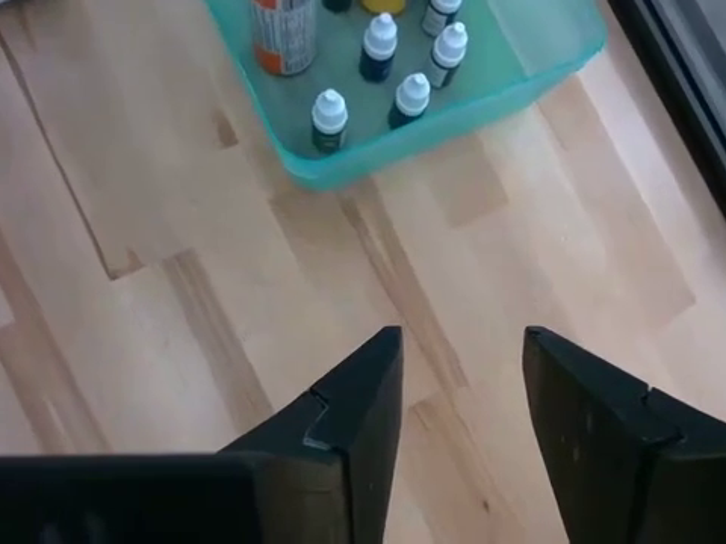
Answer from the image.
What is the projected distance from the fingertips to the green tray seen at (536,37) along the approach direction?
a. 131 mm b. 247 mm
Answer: b
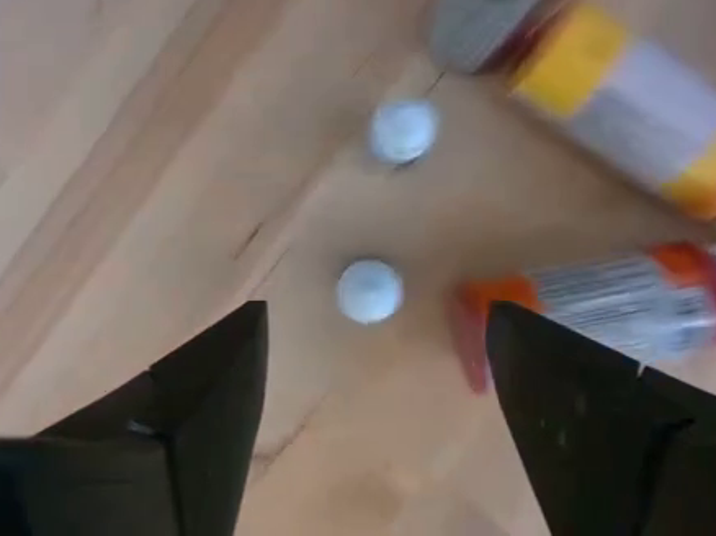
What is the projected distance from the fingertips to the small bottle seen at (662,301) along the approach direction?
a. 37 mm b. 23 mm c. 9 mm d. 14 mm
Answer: a
